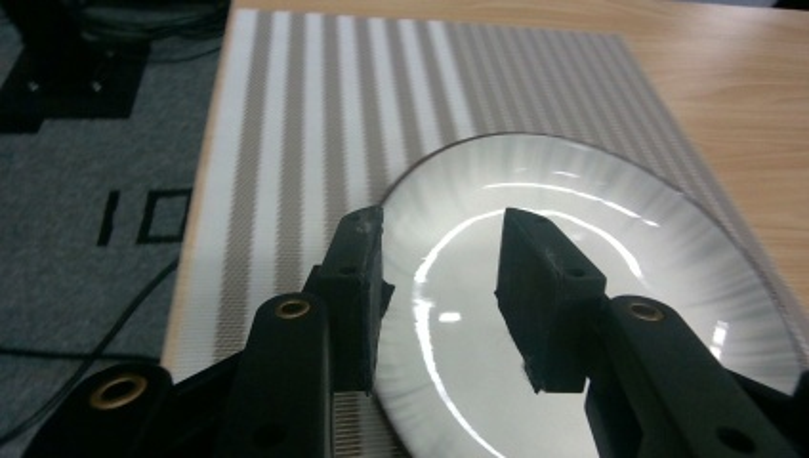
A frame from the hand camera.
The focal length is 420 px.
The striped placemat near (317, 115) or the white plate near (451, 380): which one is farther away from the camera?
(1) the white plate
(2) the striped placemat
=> 2
